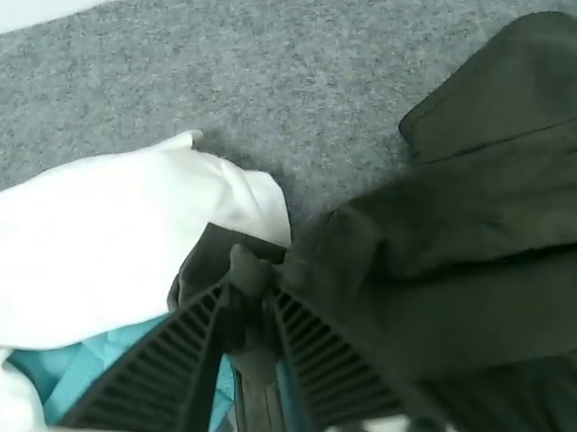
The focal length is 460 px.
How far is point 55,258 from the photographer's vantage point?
208mm

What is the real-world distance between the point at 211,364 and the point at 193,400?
1.7 centimetres

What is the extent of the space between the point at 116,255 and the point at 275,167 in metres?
0.108

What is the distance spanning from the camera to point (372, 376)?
92 millimetres

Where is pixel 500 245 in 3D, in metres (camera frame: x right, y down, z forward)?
(0.087, 0.012, 0.193)

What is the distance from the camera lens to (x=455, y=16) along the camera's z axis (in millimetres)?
290

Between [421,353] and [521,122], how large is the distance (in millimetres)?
122

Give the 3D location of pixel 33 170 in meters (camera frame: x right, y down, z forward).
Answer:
(-0.163, -0.029, 0.290)

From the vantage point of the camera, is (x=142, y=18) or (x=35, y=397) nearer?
(x=35, y=397)

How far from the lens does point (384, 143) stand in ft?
0.882

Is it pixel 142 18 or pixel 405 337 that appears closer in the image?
pixel 405 337

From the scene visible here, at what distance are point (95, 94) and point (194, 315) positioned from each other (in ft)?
0.794

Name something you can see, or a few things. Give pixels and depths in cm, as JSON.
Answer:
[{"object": "white shirt", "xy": [83, 251], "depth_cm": 20.6}]

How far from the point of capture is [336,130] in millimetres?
275

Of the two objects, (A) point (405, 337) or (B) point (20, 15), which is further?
(B) point (20, 15)

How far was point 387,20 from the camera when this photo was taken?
0.295m

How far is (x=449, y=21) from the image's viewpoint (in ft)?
0.949

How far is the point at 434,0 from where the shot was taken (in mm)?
295
